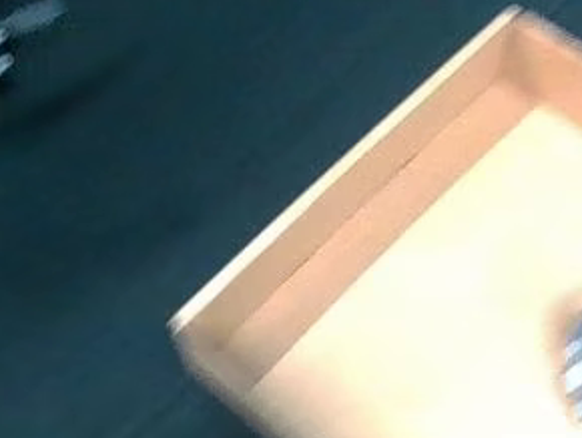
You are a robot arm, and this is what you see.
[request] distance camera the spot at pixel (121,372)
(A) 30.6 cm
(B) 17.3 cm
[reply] (A)
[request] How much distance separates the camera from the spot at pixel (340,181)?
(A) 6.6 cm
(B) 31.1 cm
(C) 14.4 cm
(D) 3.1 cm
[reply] (B)
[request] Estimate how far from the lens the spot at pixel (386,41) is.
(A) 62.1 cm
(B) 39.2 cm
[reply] (B)
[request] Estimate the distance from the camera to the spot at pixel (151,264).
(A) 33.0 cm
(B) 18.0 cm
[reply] (A)
